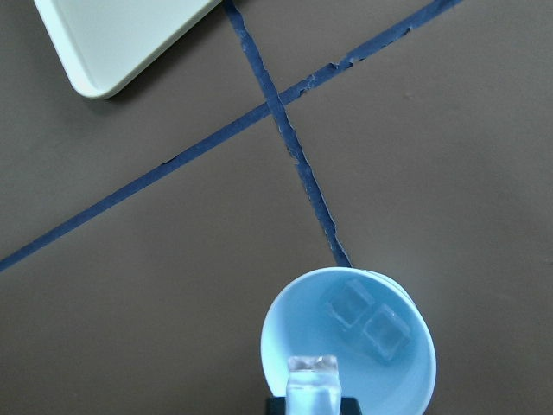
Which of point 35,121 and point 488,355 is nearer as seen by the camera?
point 488,355

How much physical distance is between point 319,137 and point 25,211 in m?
0.284

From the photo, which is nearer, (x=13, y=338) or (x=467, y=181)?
(x=467, y=181)

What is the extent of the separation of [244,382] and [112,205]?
177 millimetres

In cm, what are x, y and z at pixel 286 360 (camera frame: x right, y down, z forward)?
(0.4, 7.7, 19.9)

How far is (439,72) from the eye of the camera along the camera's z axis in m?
0.245

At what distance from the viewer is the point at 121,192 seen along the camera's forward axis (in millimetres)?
330

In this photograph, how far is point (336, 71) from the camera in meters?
0.268

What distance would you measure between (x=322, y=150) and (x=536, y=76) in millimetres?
129

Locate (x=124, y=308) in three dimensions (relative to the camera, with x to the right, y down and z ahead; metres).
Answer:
(-0.123, 0.082, 0.323)

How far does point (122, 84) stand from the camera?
1.066 ft

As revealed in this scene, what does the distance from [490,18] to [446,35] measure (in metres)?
0.025

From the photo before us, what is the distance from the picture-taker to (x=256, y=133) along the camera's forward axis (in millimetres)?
288

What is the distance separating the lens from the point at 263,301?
0.279m

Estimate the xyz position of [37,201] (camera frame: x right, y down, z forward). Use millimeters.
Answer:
(-219, -4, 364)

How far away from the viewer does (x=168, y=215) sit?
1.022 feet

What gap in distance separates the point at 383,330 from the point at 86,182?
268mm

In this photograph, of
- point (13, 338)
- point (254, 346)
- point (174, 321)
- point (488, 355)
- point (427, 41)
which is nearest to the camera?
point (488, 355)

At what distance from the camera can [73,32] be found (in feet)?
1.172

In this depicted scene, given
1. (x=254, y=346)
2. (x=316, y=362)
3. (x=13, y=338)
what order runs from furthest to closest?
(x=13, y=338) → (x=254, y=346) → (x=316, y=362)

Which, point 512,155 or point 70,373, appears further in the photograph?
point 70,373

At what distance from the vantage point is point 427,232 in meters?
0.243

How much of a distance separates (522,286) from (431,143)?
96 millimetres
